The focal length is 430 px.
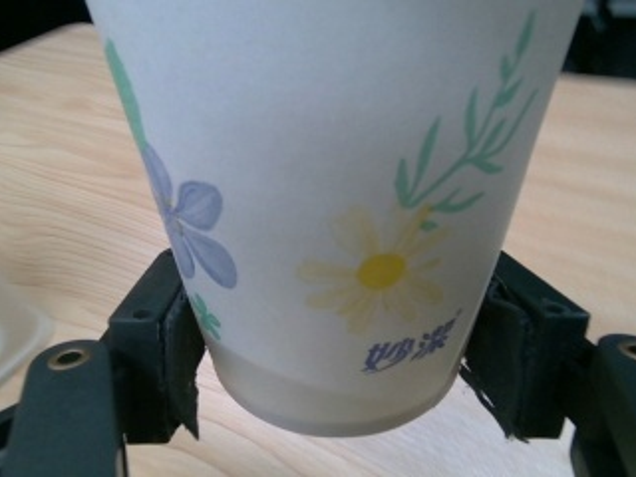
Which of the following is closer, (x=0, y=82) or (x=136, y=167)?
(x=136, y=167)

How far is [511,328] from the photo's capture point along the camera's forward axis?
7.7 centimetres

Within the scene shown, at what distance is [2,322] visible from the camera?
177mm

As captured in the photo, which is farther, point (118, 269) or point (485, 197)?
point (118, 269)

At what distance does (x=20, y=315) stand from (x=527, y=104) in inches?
8.41

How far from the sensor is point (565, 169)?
0.263 m

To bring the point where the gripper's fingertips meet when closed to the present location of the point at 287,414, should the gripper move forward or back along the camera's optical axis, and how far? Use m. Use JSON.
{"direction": "back", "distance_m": 0.043}

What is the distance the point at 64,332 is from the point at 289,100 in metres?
0.207

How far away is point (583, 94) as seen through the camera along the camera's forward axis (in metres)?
0.325

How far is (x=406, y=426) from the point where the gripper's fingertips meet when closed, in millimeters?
85

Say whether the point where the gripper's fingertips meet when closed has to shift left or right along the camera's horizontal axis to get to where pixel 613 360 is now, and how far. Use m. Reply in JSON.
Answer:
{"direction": "right", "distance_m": 0.040}

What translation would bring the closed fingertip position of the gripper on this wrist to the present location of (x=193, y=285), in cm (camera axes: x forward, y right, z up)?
(-5.1, -2.0, 0.0)

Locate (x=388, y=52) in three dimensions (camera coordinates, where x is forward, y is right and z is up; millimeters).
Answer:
(38, 6, 16)

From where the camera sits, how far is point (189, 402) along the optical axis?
0.256ft

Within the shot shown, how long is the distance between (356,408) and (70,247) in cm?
23.3

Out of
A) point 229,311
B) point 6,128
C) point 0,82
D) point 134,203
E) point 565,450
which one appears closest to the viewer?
point 229,311

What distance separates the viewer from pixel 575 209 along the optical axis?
9.34 inches

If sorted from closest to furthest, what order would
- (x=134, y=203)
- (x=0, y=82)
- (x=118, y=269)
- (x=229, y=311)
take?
1. (x=229, y=311)
2. (x=118, y=269)
3. (x=134, y=203)
4. (x=0, y=82)

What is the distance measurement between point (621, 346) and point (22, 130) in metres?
0.433

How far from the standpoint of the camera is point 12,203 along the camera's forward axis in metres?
0.280

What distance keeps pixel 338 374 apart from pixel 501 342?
3.5 centimetres

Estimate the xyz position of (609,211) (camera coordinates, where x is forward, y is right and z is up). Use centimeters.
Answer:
(23.5, 15.2, 1.4)

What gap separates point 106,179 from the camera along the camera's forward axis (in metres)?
0.292

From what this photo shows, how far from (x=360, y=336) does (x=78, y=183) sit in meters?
0.293

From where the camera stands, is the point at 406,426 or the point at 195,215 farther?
the point at 406,426

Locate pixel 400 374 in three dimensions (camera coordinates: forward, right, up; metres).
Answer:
(0.066, 0.012, -0.020)

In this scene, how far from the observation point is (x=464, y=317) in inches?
2.60
